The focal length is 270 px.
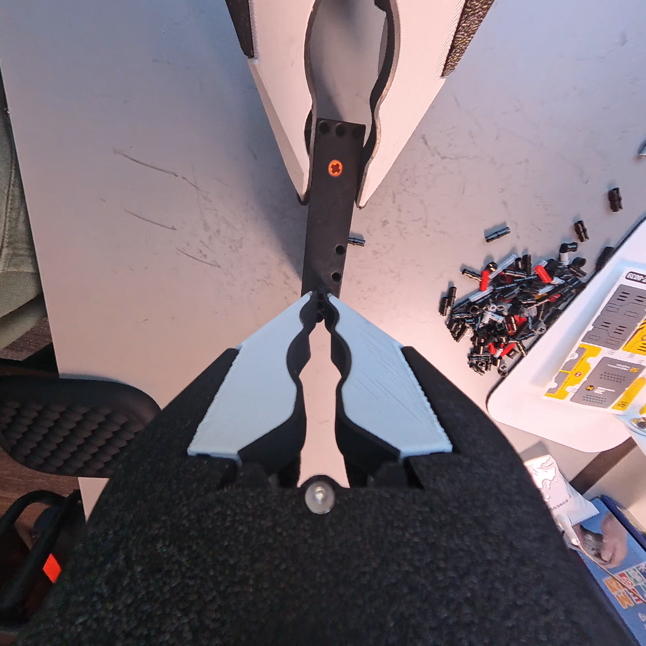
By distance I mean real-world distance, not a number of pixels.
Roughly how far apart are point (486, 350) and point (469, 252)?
95 mm

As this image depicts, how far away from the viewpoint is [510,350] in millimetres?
245

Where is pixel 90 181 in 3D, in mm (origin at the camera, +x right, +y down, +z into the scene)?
(-164, -100, 192)

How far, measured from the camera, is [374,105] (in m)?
0.111

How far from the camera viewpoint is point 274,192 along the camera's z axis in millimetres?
194

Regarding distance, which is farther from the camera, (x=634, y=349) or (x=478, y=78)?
(x=634, y=349)

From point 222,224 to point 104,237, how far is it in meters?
0.093

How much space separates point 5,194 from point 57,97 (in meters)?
0.074

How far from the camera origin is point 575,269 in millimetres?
210

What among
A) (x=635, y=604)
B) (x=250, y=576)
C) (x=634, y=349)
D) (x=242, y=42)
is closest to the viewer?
(x=250, y=576)

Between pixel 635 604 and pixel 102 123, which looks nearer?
pixel 102 123

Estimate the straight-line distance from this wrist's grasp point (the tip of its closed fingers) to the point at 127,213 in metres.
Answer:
0.167

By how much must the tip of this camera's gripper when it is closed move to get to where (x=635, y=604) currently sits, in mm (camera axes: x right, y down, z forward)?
(314, 297, 120)

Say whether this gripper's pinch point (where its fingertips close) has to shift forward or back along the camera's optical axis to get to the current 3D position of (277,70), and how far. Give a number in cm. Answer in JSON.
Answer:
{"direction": "back", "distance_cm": 5.1}

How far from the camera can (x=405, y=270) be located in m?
0.218

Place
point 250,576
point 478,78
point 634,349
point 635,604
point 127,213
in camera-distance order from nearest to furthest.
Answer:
1. point 250,576
2. point 478,78
3. point 127,213
4. point 634,349
5. point 635,604

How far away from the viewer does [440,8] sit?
88 mm

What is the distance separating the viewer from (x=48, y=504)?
33.49 inches

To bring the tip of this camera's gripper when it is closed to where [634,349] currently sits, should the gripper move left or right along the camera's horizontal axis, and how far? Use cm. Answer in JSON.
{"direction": "right", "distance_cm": 26.6}

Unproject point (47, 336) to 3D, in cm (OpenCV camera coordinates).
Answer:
(-45.7, 2.3, 44.9)

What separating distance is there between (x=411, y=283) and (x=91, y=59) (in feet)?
0.831

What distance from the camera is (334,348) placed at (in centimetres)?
10.7

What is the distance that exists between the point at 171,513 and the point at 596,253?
0.302 meters

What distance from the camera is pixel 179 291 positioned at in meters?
0.228

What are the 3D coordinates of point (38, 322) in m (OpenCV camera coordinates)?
(-0.278, 0.000, 0.265)

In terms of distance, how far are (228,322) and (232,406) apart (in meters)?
0.178

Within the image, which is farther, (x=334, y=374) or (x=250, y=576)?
(x=334, y=374)
